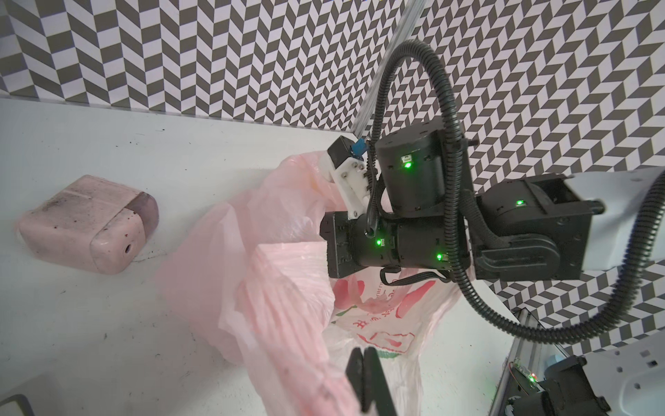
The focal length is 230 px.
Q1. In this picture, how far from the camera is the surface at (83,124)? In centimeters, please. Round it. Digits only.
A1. 34

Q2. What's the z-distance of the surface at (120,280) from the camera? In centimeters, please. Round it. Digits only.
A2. 25

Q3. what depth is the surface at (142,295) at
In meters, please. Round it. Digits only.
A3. 0.25

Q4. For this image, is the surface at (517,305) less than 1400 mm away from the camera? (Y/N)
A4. Y

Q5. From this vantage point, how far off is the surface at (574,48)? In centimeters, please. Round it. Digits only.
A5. 46

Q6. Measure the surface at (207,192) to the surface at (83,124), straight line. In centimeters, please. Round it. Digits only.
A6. 18

